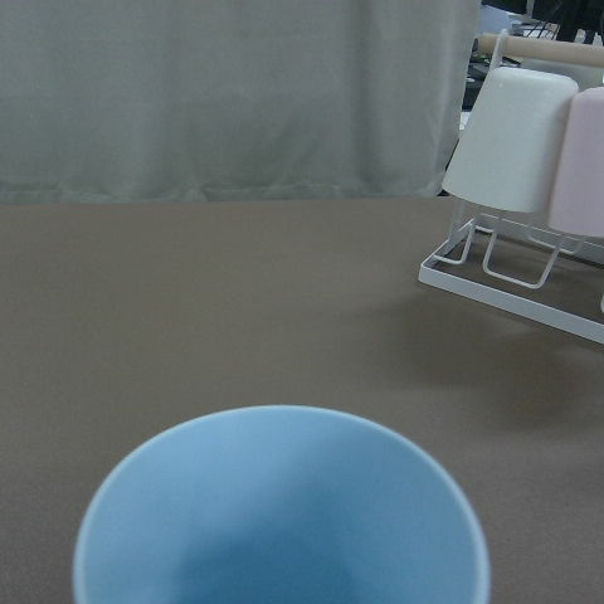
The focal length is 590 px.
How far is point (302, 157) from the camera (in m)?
1.17
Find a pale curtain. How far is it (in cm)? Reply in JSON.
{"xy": [183, 102], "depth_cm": 110.8}
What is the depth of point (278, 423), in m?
0.17
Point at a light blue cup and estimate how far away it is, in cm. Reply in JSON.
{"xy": [282, 505], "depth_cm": 17.6}
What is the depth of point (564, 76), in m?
0.37
